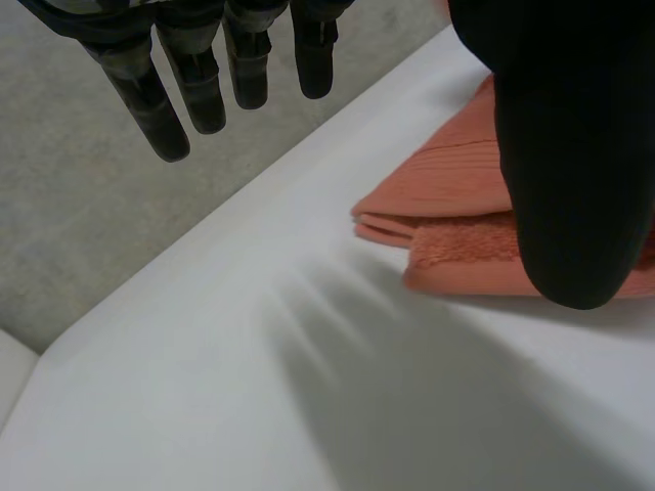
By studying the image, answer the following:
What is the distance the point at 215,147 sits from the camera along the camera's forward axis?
63.2cm

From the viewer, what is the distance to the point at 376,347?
0.701 feet

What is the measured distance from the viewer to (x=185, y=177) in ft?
2.06

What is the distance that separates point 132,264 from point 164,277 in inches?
5.52

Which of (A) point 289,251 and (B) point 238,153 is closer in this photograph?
(A) point 289,251

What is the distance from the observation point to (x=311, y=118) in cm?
67.5

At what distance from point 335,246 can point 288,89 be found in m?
0.42

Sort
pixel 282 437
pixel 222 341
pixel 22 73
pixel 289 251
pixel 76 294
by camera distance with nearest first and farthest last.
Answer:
pixel 282 437 → pixel 222 341 → pixel 289 251 → pixel 22 73 → pixel 76 294

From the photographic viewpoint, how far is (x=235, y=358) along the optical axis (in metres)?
0.28

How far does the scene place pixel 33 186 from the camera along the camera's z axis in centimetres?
55.7

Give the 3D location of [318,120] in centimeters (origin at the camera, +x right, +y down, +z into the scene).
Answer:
(-1.6, -21.8, 68.0)

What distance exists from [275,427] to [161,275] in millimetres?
394

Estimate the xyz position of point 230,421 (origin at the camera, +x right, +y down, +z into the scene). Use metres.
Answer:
(-0.057, 0.101, 0.233)

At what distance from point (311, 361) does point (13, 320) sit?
588 mm

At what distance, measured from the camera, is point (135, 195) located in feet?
2.00

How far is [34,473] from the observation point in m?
0.33

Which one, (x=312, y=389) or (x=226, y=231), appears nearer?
(x=312, y=389)

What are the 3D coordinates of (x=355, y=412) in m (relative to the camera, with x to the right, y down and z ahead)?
(0.013, 0.077, 0.188)

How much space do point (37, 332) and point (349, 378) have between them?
0.61 m

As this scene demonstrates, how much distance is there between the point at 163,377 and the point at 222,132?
1.381 ft

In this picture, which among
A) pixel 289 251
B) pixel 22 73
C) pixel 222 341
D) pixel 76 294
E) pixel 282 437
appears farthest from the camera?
pixel 76 294

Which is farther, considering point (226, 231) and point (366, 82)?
point (366, 82)

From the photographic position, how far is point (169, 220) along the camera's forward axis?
2.089 feet
